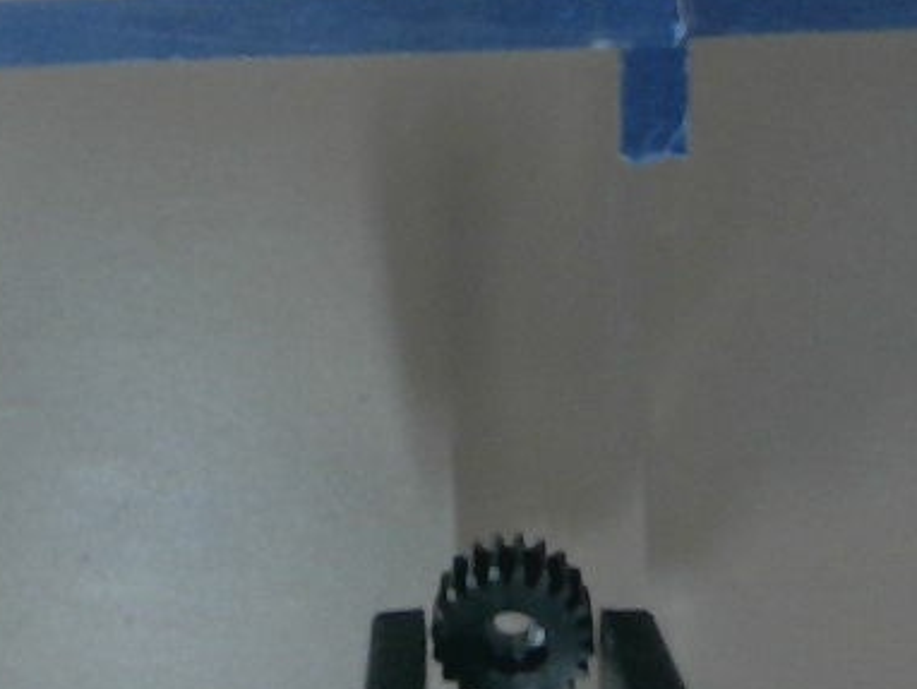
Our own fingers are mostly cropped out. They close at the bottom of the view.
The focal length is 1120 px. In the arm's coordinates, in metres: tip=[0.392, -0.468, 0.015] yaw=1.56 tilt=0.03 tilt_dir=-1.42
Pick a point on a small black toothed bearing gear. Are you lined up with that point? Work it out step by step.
Small black toothed bearing gear: pixel (512, 627)
Where the gripper would land: (511, 680)
Offset right in the image ≈ 0.000 m
Offset up in the image ≈ 0.007 m
Image right, in the arm's axes = (cos(yaw), sin(yaw)) = (cos(1.56), sin(1.56)) = (0.011, 1.000)
Image up, in the arm's axes = (-sin(yaw), cos(yaw)) = (-1.000, 0.011)
Move = offset right · image right + offset up · image up = 0.000 · (0.011, 1.000) + 0.007 · (-1.000, 0.011) = (-0.007, 0.000) m
Target = tip + move = (0.392, -0.468) + (-0.007, 0.000) = (0.385, -0.468) m
Distance to move = √((-0.007)² + 0.000²) = 0.007 m
Lined up (within 0.02 m)? 0.007 < 0.02, so yes
